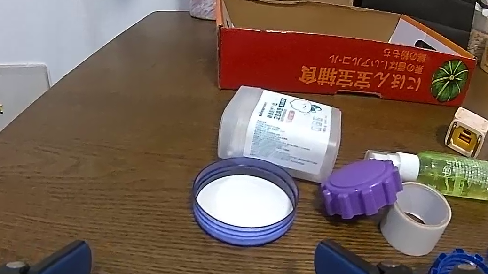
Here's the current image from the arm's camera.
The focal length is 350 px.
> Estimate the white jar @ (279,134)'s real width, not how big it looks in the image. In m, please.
I'd say 0.083m.
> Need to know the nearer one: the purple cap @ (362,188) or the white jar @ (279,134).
The purple cap is closest.
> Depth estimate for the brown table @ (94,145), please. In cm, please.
Its depth is about 28.8cm.
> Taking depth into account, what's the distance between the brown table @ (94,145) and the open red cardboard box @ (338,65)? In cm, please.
I'd say 26.2cm.
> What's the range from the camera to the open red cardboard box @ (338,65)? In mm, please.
Approximately 350mm.
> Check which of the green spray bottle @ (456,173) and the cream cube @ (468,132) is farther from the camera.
The farther one is the cream cube.
